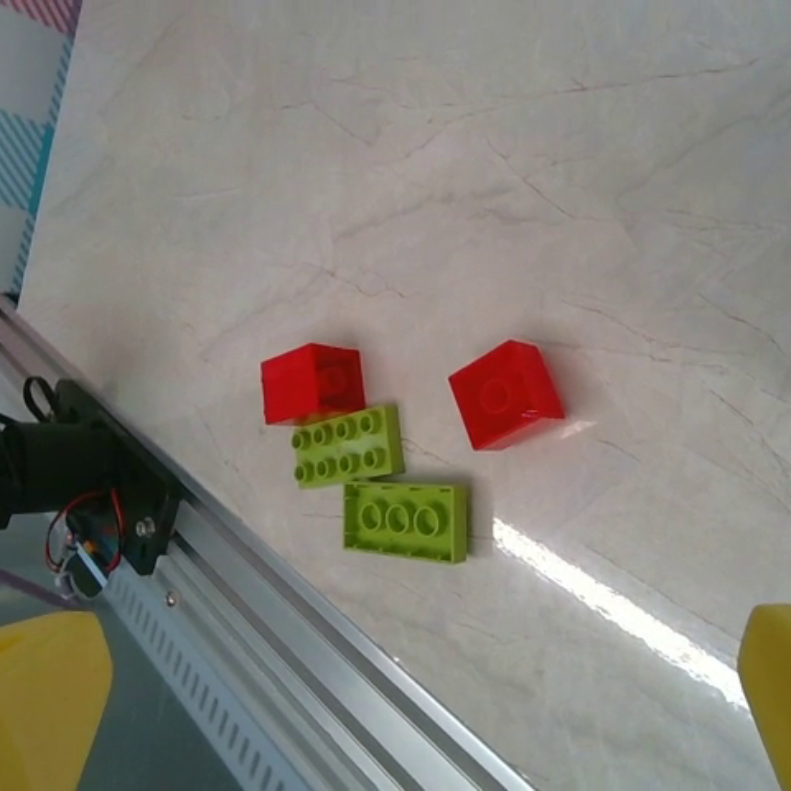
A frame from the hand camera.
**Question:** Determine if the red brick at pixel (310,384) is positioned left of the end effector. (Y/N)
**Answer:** Y.

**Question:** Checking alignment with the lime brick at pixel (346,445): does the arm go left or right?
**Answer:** It's left for the lime brick at pixel (346,445).

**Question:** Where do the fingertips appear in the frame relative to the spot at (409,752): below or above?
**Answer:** The fingertips appear above the spot at (409,752) in the frame.

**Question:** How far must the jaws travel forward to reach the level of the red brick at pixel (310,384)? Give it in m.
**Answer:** Still 0.199 m.

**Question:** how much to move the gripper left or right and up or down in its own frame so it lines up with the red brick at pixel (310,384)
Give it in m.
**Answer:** Go 0.048 m left and 0.052 m down.

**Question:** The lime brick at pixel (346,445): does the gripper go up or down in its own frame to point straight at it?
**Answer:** Shift down.

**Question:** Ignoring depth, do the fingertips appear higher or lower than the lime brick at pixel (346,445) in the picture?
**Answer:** The fingertips are lower in the picture.

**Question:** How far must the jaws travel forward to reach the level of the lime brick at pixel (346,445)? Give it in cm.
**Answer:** 19.8 cm forward.

